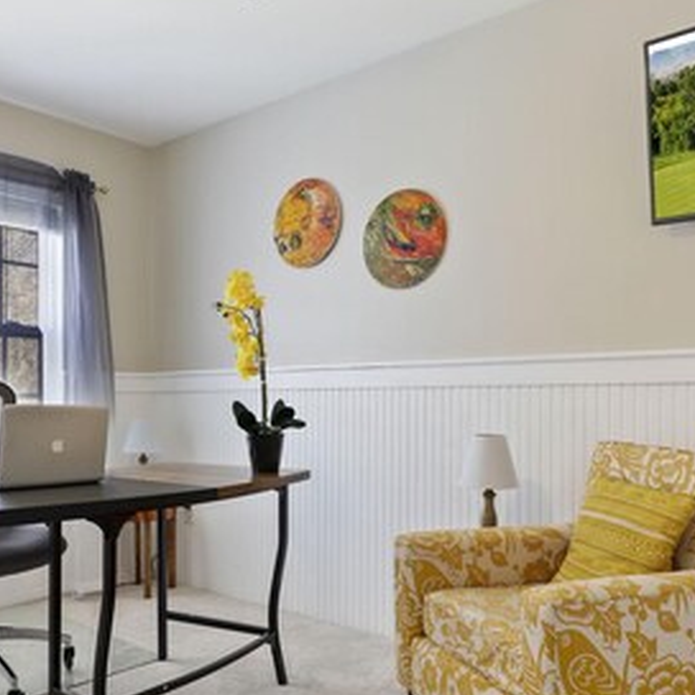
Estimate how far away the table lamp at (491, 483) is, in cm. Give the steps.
Edge pixels: (475, 433), (497, 526)
Real size ≈ 33.4 cm
Size in the image = √((497 − 475)² + (526 − 433)²) = 96 px
Focal length ≈ 740 px
Distance = focal length × real size ÷ size in the image = 740 × 33.4 ÷ 96 = 257.5 cm
